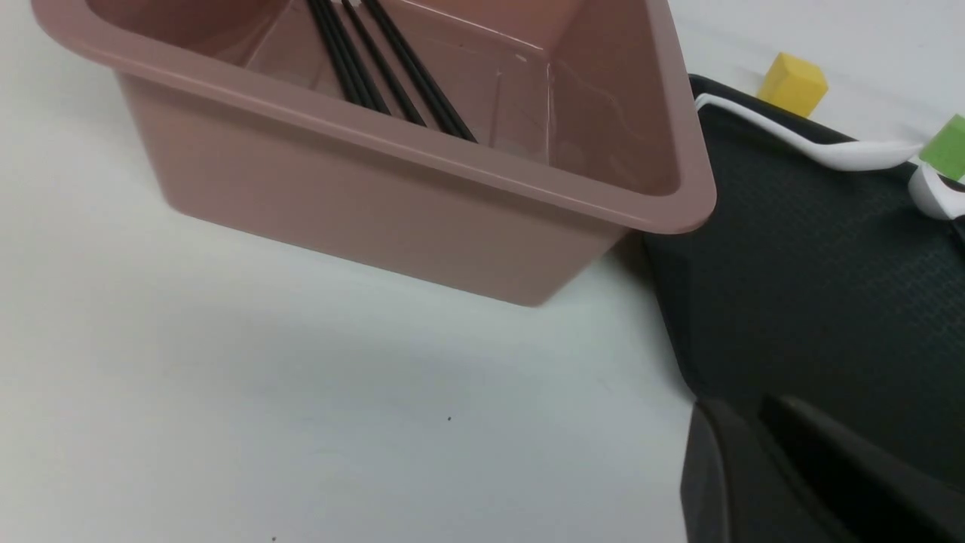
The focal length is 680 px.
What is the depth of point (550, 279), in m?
0.266
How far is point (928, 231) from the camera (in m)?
0.446
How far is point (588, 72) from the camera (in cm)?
38.0
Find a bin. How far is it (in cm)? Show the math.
Position in the image: (376, 196)
Opposite edges: (146, 153), (706, 153)
Size in the image = 706 − 146 = 560 px
Actual size ≈ 19.8 cm
Depth = focal length × actual size ÷ size in the image = 680 × 19.8 ÷ 560 = 24.0 cm
